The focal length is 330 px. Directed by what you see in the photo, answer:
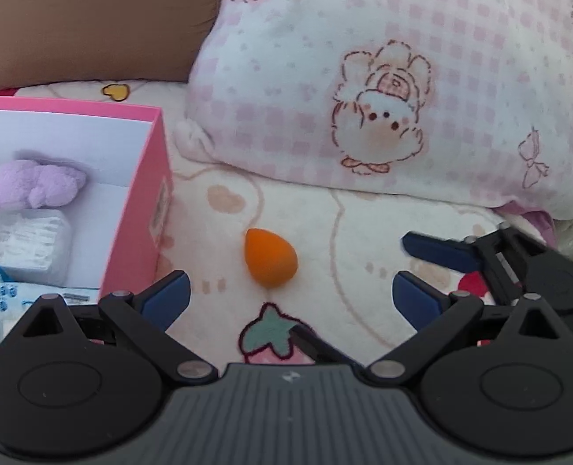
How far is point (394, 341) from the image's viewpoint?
0.873ft

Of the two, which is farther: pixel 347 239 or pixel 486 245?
pixel 347 239

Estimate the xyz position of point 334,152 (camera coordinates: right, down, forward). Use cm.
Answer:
(4.7, -7.7, 31.0)

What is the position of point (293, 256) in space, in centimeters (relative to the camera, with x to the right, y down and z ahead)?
(0.5, 1.9, 26.3)

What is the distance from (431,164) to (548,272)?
0.214 metres

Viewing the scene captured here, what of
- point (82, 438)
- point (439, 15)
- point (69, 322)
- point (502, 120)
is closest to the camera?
point (82, 438)

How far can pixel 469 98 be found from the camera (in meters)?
0.290

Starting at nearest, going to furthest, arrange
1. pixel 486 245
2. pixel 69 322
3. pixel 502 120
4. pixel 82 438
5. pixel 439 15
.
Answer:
pixel 82 438 < pixel 69 322 < pixel 486 245 < pixel 439 15 < pixel 502 120

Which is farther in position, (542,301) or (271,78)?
(271,78)

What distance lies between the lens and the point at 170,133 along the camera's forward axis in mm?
328

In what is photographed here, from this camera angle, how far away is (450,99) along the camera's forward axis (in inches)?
11.40

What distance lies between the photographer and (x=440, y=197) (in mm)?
347

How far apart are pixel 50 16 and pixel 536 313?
47.3 cm

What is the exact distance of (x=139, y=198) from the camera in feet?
0.621

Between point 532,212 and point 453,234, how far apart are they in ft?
0.482

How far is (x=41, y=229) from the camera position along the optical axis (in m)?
0.226

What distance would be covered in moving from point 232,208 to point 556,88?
41.7 cm

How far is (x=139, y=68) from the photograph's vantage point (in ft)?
1.092

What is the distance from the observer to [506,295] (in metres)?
0.134

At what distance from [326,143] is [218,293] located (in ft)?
0.554

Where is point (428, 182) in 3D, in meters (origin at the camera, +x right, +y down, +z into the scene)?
(0.156, -0.053, 0.336)

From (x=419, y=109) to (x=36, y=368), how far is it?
33.8 cm
